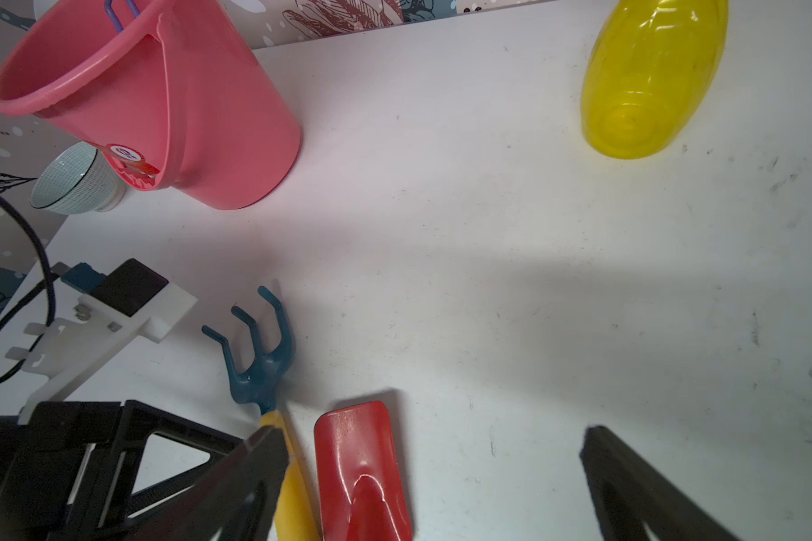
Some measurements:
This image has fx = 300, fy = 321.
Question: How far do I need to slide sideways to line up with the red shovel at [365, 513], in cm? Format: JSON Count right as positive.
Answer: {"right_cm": -5.1}

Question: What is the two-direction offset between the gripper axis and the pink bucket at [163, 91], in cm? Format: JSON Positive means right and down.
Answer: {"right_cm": -22.4, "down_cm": -9.7}

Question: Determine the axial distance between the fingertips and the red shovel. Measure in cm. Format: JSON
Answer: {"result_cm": 5.9}

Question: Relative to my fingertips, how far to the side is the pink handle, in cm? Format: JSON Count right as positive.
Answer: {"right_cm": -20.3}

